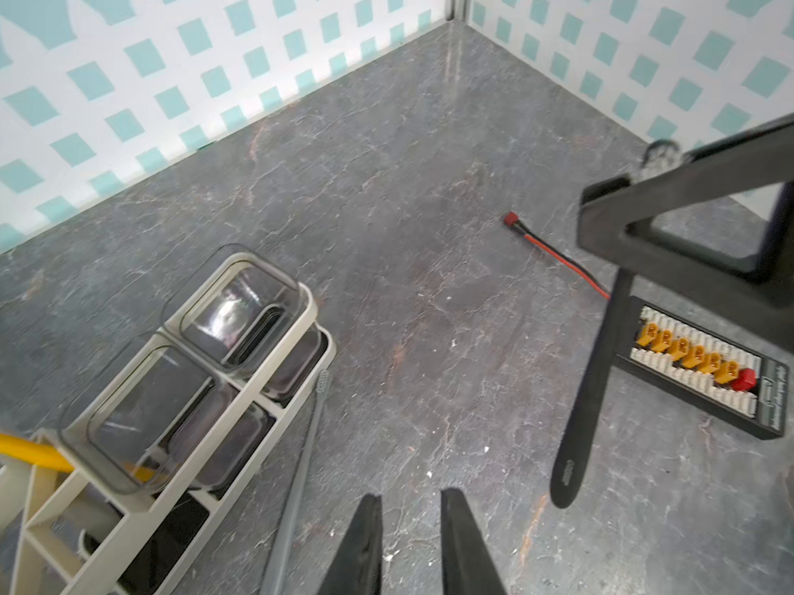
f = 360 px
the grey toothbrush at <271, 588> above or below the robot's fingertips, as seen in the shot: below
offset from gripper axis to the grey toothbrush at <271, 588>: left 10 cm and down 20 cm
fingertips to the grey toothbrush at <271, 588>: 24 cm
